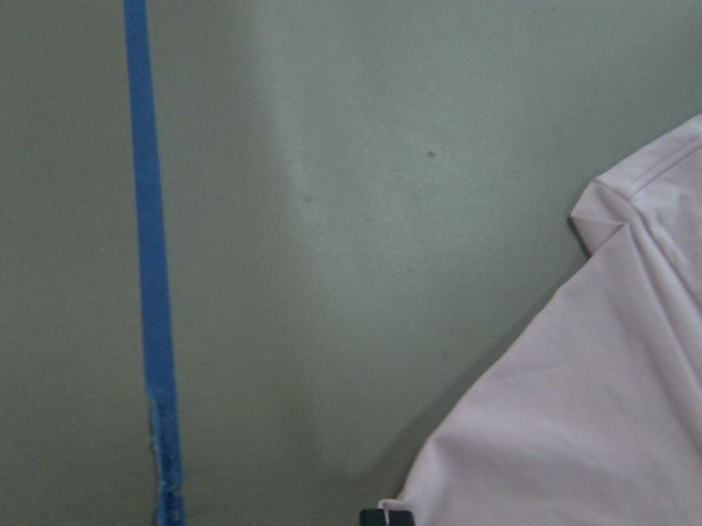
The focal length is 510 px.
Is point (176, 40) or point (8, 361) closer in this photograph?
point (8, 361)

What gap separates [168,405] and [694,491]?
19.4cm

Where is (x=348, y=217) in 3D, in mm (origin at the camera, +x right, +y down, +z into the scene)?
(-1, -19, 214)

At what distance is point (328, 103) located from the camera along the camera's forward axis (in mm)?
235

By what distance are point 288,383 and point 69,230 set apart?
10.2cm

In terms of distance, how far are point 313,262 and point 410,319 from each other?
1.75 inches

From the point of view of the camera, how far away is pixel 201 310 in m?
0.190

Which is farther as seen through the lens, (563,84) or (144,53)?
(563,84)

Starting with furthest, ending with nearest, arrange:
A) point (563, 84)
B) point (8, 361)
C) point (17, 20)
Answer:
1. point (563, 84)
2. point (17, 20)
3. point (8, 361)

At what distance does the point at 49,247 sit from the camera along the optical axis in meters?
0.192

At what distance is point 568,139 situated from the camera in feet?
0.810

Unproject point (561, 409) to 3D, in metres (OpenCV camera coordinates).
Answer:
(0.080, 0.056, 0.194)

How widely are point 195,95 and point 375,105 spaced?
8.1 cm

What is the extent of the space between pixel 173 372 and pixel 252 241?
0.189ft

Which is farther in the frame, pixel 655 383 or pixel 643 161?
pixel 643 161

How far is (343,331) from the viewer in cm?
19.4

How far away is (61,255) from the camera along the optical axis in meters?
0.191

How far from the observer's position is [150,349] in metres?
0.182

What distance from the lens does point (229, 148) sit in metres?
0.219

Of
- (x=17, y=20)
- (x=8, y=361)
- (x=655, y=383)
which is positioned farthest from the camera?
(x=17, y=20)

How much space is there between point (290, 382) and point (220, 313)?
37 millimetres

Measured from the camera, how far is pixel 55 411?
170 millimetres

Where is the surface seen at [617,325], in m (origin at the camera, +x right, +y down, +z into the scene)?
(0.110, 0.026, 0.211)
